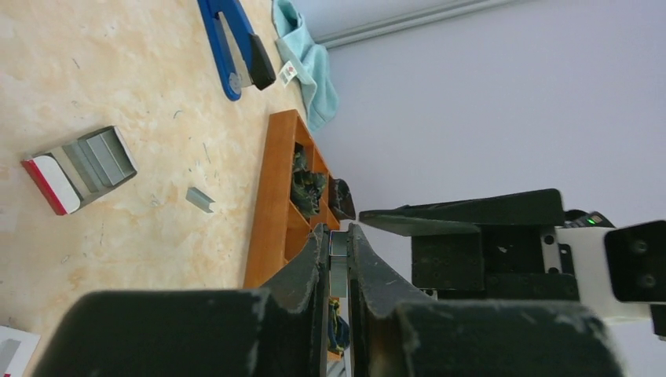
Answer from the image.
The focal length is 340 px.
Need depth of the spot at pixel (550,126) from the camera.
71 cm
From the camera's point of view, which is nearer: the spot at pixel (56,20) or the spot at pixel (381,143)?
the spot at pixel (56,20)
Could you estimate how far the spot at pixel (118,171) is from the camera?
25 cm
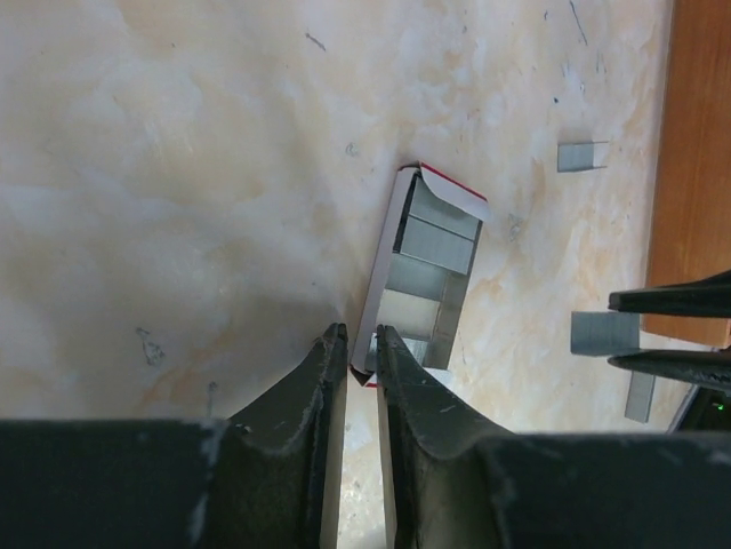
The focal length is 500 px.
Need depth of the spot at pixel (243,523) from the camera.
4 cm
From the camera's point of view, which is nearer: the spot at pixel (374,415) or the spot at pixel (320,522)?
the spot at pixel (320,522)
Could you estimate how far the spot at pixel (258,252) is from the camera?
13 cm
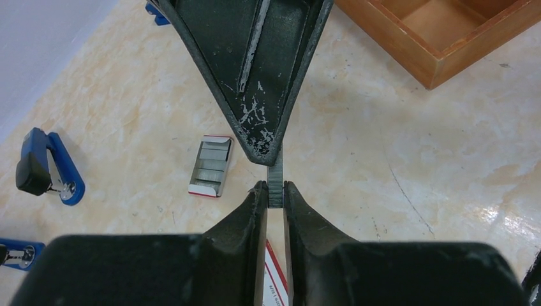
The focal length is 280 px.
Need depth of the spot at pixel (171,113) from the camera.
38 cm
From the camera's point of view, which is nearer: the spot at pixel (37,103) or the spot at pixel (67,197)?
the spot at pixel (67,197)
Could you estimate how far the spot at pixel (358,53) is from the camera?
31 cm
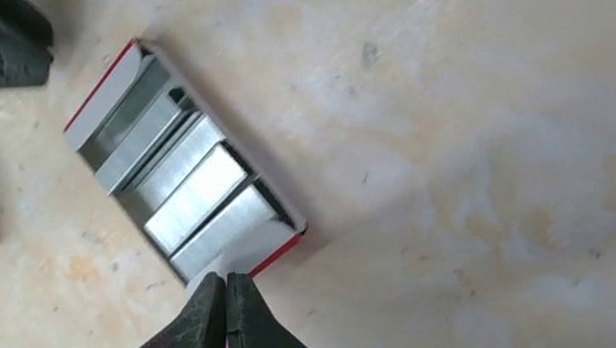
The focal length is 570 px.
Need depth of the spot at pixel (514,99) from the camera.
13 cm
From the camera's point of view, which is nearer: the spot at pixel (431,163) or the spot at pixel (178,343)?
the spot at pixel (178,343)
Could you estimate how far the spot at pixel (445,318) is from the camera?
15 cm
